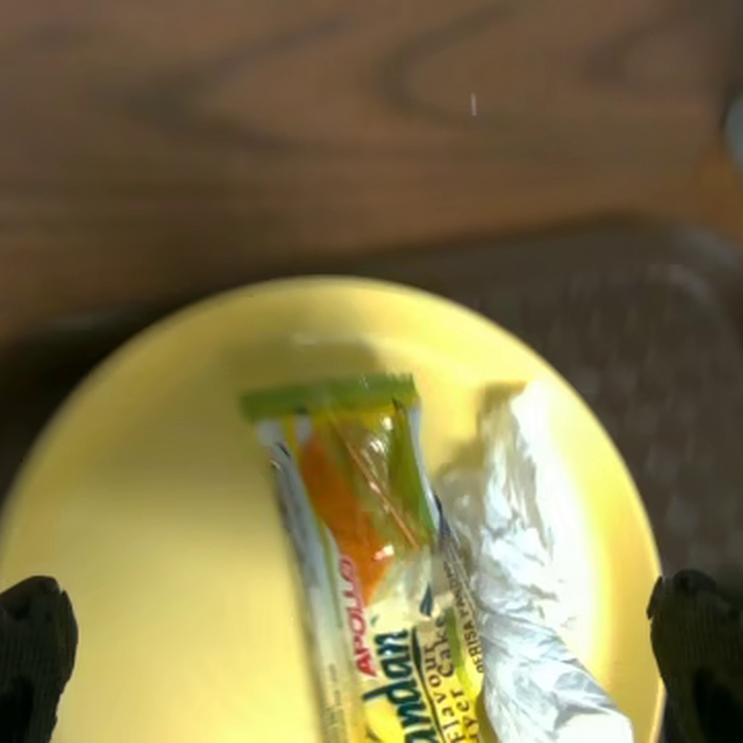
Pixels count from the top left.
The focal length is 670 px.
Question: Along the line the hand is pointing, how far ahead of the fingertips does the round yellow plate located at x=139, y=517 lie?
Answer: 0.080 m

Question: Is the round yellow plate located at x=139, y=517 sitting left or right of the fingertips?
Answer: left

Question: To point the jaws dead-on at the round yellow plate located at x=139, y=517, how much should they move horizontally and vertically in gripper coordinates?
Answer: 0.061 m left and 0.047 m down

